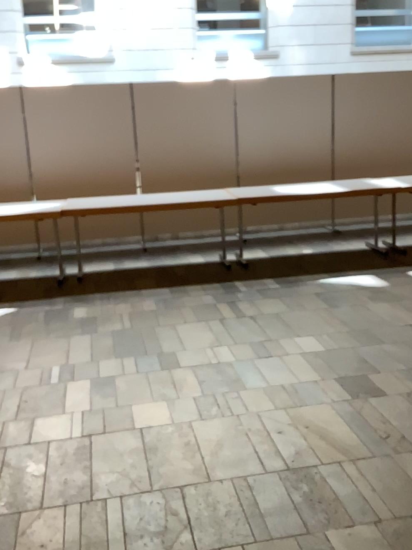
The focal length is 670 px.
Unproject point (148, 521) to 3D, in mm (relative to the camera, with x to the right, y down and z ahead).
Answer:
(-223, 960, 2643)

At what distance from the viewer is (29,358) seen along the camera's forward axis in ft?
14.8

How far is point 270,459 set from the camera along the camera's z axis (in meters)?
3.07

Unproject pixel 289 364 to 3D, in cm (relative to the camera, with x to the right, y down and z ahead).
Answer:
(52, 56, 417)

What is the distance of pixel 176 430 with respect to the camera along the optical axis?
3.39 m

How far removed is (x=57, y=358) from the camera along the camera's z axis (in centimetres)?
450

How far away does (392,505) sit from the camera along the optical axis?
2.65 m

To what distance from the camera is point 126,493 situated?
2848 mm

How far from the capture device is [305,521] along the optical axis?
2.59 meters

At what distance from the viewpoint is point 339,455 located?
120 inches

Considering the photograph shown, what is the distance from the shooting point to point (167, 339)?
475 centimetres

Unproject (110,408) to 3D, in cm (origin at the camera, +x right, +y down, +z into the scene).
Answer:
(-52, 73, 369)
